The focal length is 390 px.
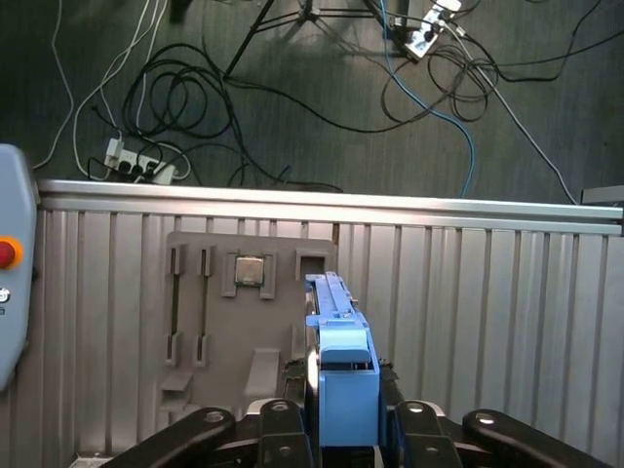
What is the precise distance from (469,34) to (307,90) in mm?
597

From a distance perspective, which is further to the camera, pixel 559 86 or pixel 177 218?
pixel 559 86

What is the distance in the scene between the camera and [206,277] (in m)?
0.48

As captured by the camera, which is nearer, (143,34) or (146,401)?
(146,401)

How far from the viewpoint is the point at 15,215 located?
0.44 m

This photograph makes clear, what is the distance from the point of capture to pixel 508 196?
1.36 metres

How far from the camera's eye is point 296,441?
0.10 meters

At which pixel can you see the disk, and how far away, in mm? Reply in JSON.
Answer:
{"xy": [343, 362], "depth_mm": 137}

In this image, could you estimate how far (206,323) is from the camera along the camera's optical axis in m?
0.48

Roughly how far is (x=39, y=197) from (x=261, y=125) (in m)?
0.93

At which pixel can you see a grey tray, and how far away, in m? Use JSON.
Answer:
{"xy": [219, 341], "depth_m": 0.485}

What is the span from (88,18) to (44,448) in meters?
1.35

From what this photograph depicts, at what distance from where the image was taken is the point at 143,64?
1.29 m

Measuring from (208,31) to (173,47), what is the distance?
13.0 cm

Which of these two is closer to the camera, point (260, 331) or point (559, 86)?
point (260, 331)

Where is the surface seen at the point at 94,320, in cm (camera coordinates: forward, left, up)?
(48.1, 27.4, -10.3)

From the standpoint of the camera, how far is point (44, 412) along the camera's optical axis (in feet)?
1.59

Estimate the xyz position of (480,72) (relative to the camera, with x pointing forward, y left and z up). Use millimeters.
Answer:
(1333, -587, 579)

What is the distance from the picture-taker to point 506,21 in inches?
52.27
